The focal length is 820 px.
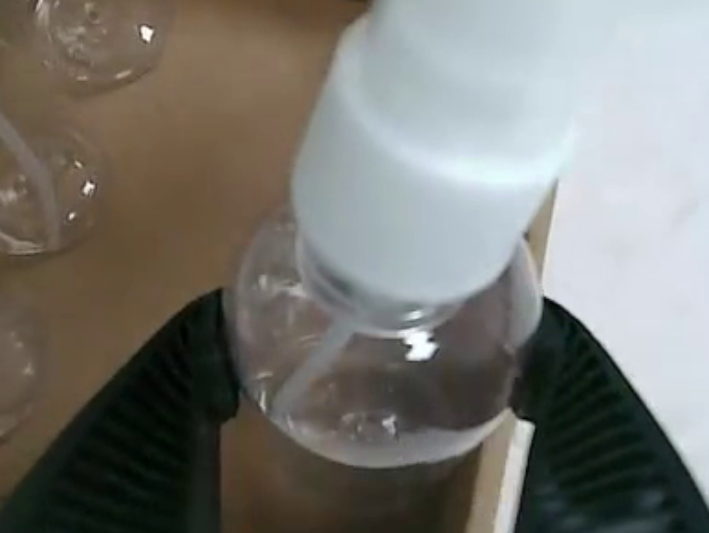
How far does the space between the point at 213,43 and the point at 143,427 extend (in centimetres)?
14.9

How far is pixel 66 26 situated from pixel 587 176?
14.3 cm

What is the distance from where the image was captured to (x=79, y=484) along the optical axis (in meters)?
0.09

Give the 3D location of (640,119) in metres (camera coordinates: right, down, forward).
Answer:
(0.081, -0.042, 0.231)

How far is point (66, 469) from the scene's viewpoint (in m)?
0.09

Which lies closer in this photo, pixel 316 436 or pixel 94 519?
pixel 94 519

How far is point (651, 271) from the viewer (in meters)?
0.21

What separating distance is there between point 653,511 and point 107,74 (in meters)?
0.18

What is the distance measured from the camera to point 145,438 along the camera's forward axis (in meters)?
0.10

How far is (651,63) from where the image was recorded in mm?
237

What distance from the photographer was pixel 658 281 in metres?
0.21

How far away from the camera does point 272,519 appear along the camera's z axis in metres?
0.18

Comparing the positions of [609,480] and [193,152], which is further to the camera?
[193,152]

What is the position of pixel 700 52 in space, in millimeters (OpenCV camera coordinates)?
(102, -63, 238)

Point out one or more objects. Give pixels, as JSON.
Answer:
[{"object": "spray-topped bottle", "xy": [378, 405]}]

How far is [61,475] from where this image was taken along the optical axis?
9.3 centimetres

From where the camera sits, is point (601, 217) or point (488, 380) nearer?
point (488, 380)
